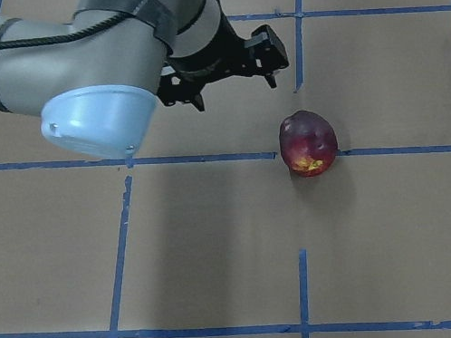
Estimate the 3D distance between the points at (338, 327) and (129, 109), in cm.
43.7
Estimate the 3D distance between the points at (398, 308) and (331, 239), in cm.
12.2
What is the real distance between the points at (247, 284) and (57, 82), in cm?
42.7
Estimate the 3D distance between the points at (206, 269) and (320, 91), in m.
0.305
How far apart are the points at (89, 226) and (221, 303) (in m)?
0.215
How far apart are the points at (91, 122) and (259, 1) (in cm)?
59.8
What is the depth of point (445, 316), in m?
0.781
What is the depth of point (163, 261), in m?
0.831
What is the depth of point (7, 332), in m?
0.801
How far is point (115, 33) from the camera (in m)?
0.464
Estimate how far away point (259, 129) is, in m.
0.904
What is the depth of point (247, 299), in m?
0.804
